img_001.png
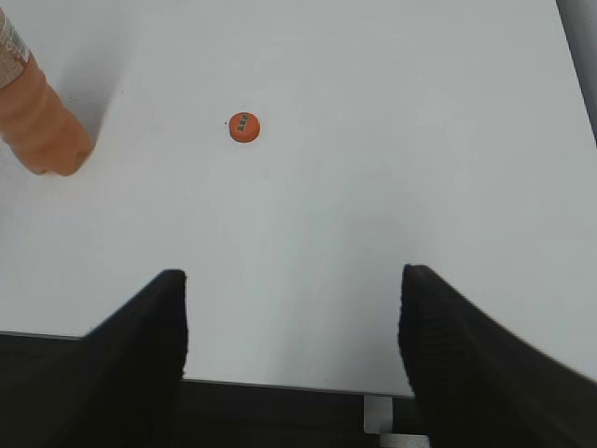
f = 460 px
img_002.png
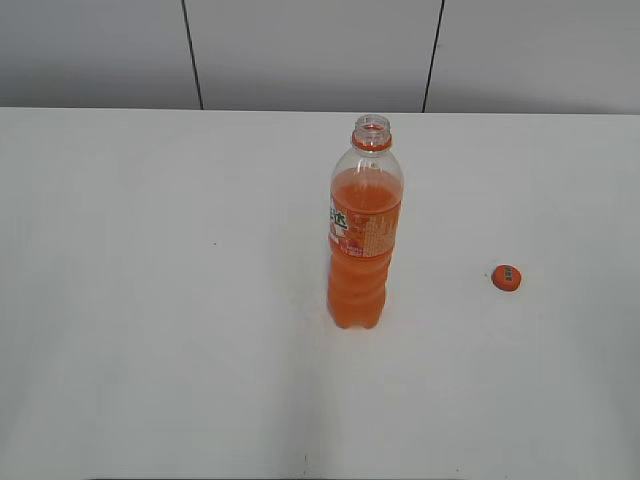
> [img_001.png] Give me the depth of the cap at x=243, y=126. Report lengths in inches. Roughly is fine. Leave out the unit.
17
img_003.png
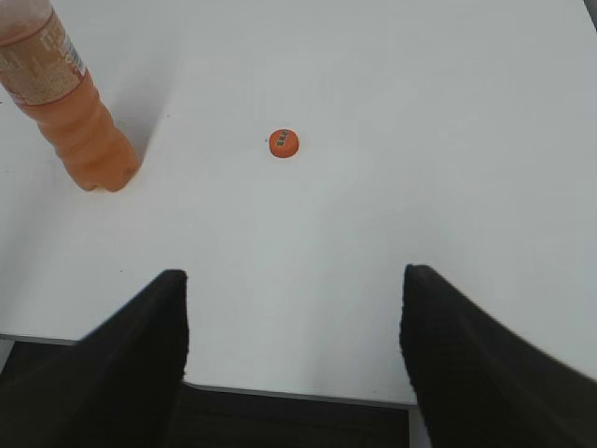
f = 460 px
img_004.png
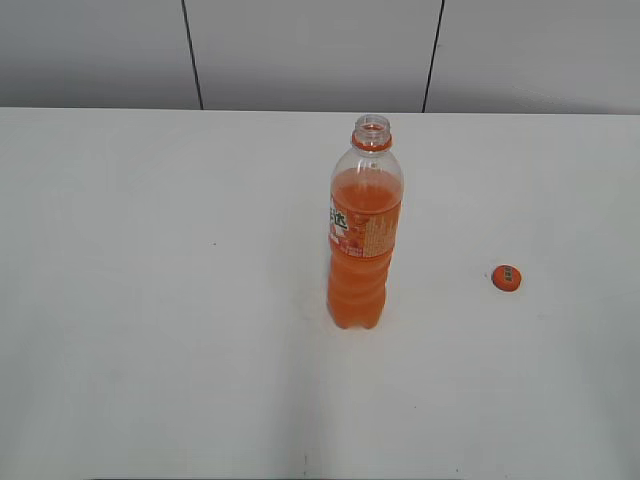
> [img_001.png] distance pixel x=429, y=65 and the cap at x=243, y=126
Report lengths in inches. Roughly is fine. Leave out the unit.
8
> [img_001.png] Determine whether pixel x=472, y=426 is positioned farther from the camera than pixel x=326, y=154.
no
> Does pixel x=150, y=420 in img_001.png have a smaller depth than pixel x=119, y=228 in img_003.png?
yes
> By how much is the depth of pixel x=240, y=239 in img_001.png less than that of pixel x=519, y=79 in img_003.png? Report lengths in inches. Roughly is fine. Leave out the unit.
4
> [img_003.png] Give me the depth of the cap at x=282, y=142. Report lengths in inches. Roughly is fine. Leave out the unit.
18
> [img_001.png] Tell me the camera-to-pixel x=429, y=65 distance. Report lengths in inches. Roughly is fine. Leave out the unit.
19
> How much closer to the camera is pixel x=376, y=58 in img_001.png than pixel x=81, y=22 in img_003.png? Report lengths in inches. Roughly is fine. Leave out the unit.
4
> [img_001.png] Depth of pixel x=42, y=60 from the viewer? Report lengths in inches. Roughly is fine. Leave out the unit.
19
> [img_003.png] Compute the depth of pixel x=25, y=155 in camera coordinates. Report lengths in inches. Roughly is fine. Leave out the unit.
19
